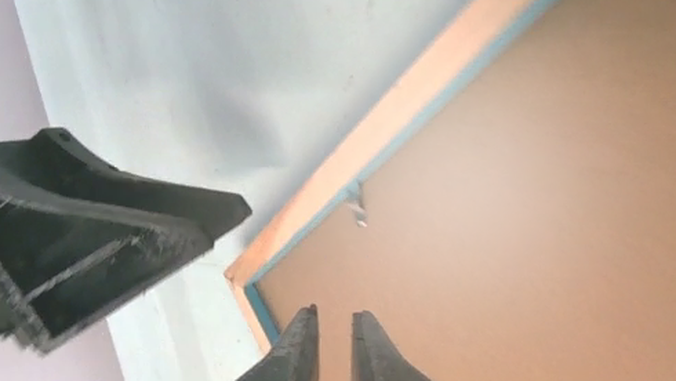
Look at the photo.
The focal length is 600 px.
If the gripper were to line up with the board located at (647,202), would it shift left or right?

Right.

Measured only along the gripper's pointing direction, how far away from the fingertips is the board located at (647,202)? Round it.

4 cm.

